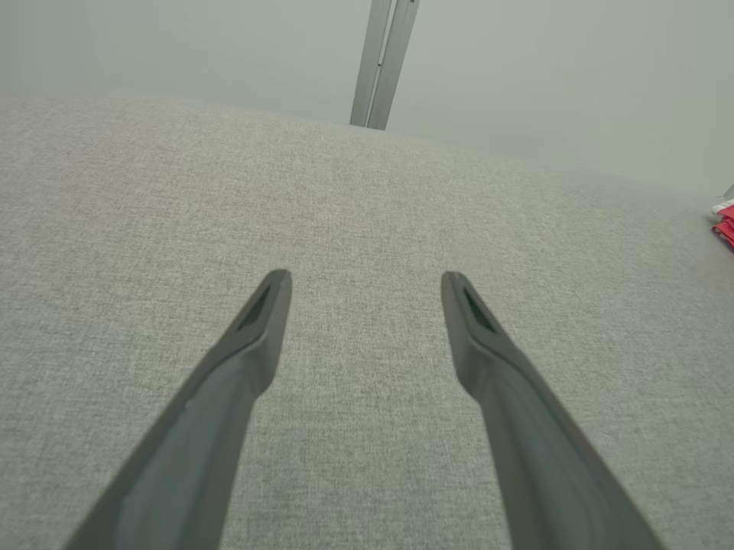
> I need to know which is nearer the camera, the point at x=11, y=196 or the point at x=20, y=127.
The point at x=11, y=196
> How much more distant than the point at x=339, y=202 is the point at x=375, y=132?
About 136 mm
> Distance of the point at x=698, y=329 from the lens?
About 254 mm
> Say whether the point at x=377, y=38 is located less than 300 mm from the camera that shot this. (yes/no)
No
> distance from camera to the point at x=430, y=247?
About 249 mm
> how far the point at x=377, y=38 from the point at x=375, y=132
About 342 mm
